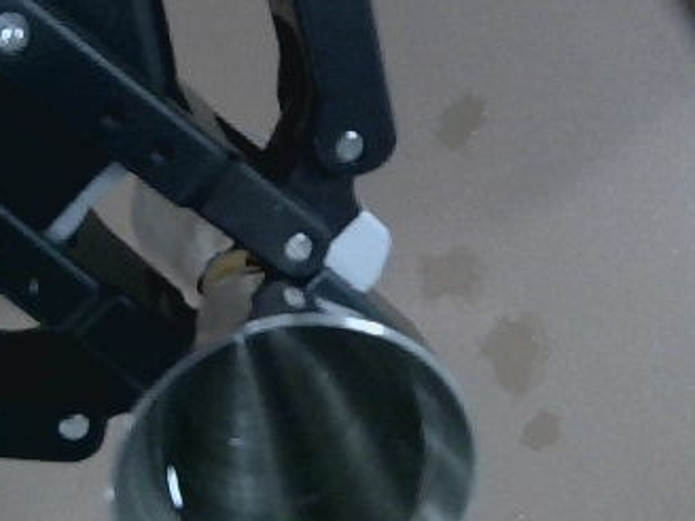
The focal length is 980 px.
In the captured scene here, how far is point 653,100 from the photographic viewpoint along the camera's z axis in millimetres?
338

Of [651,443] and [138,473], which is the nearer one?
[138,473]

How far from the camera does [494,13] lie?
1.101ft

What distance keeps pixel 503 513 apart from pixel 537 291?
0.259 feet

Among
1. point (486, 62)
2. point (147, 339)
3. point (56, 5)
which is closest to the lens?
point (56, 5)

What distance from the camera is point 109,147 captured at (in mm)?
126

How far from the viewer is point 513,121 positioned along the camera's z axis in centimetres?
33.8

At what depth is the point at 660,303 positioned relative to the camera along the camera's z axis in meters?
0.342

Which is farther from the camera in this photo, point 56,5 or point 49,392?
point 49,392

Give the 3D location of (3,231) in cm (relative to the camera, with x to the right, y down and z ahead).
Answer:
(-4.5, -0.4, 12.7)

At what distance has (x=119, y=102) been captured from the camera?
4.86 inches

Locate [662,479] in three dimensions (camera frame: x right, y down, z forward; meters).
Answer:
(0.108, 0.076, 0.346)

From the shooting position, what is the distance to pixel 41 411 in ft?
0.467

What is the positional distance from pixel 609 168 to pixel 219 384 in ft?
0.771

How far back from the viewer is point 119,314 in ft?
0.452

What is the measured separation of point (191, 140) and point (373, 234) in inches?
1.45

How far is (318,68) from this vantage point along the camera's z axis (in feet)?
0.440

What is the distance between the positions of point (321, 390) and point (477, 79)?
0.217 m

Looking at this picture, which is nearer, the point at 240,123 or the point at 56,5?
the point at 56,5

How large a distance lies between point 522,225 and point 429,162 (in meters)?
0.039

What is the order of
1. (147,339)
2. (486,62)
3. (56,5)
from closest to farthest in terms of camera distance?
(56,5), (147,339), (486,62)

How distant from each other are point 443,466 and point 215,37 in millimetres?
229

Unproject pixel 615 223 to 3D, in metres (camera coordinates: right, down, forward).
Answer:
(0.091, -0.013, 0.340)
